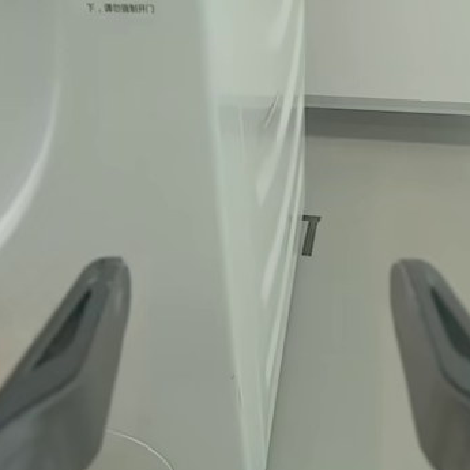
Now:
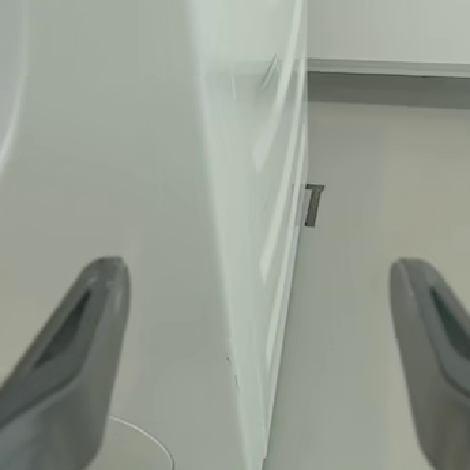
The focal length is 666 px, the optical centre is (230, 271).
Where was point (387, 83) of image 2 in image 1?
[381, 119]
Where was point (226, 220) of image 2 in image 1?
[234, 247]
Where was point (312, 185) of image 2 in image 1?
[309, 217]
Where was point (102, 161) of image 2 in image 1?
[123, 193]
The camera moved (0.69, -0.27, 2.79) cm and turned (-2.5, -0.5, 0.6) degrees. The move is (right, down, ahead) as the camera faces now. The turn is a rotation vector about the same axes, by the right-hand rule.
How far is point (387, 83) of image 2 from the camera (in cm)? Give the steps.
In image 1: (381, 119)
Lens distortion: small
Without the rotation = (381, 119) rotated by (2.5, 0.5, -0.6) degrees = (387, 86)
Disparity in y = 86 − 83 = 3 px, too small to triangulate
Estimated depth ≈ 105.0 cm
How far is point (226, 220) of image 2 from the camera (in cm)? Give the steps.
In image 1: (234, 247)
Lens distortion: small
Without the rotation = (234, 247) rotated by (2.5, 0.5, -0.6) degrees = (239, 218)
Disparity in x = 239 − 226 = 13 px
Pixels from centre = 239 − 230 = 9 px
Depth = (focal length × move right − pixels from centre × move ahead) / disparity = (666 × 0.69 − 9 × 2.79) / 13 = (459.54 − 25.11) / 13 = 434.43 / 13 = 33.4 cm
